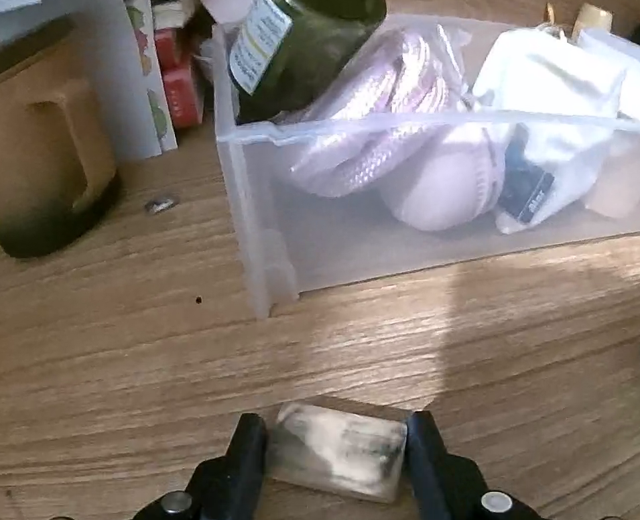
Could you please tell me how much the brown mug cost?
I'm afraid the photo can't tell me the mug's price.
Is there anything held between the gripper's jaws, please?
Yes, there is.
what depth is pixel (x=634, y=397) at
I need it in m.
0.122 m
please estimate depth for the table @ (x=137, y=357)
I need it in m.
0.146 m
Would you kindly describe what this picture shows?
A gripper with black jaws holds a small, pale, blocky object over a wood-grain surface, near a brown mug and a translucent plastic bin containing a green bottle and other wrapped items.
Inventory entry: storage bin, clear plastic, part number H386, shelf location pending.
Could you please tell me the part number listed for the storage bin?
The listed part number is H386.
